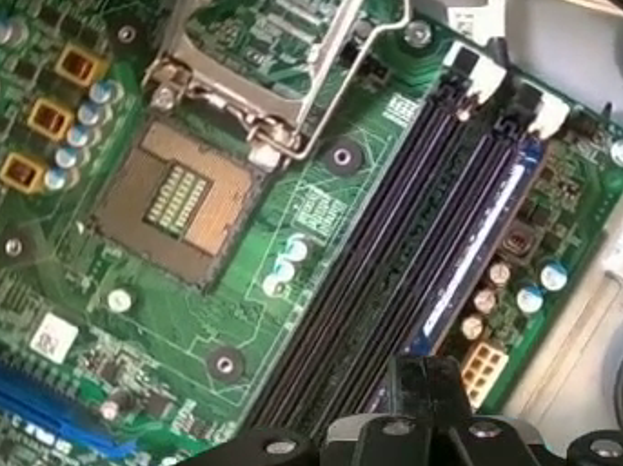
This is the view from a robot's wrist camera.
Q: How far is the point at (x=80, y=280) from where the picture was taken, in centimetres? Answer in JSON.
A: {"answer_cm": 23.1}
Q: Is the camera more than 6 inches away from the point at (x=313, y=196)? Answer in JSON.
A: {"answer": true}
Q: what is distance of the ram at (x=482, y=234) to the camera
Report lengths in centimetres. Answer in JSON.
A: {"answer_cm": 19.4}
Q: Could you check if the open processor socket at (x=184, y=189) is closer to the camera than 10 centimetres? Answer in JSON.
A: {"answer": false}
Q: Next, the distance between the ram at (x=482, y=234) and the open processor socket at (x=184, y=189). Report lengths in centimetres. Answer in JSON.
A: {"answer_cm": 9.1}
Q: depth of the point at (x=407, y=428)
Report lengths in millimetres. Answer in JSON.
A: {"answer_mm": 123}
